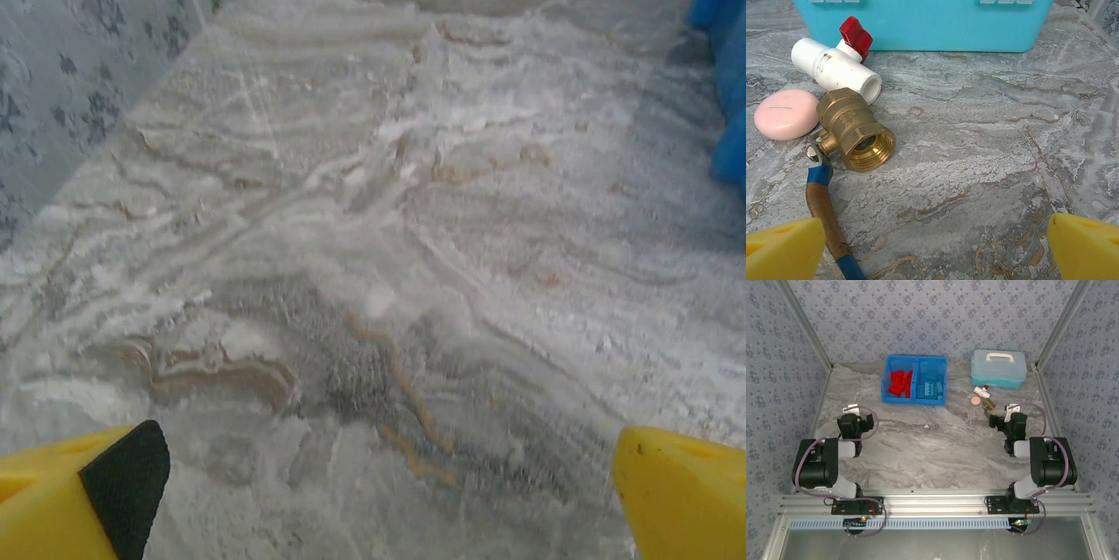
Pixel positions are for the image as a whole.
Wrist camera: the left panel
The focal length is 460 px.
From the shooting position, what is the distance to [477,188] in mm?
211

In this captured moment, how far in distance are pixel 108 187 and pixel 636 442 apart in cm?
25.3

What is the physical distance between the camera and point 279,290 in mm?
187

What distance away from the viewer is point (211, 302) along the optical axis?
0.186m

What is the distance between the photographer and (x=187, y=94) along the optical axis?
282 millimetres

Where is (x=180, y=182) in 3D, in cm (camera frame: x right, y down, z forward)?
(-10.1, -5.0, 23.2)

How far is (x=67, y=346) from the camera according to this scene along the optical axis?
18.0 centimetres

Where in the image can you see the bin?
[729,99]

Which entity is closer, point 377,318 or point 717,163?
point 377,318

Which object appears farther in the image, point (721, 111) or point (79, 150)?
point (79, 150)

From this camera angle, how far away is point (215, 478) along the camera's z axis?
0.145 metres

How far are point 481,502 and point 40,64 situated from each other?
33.3 cm

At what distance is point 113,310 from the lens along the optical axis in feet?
0.618

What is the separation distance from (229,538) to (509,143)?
0.671 feet

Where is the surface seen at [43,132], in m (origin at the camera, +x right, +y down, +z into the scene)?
(-0.204, -0.090, 0.275)

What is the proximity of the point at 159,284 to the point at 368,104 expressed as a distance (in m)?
0.149

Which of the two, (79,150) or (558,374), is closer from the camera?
(558,374)

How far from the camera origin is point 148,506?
0.088 m
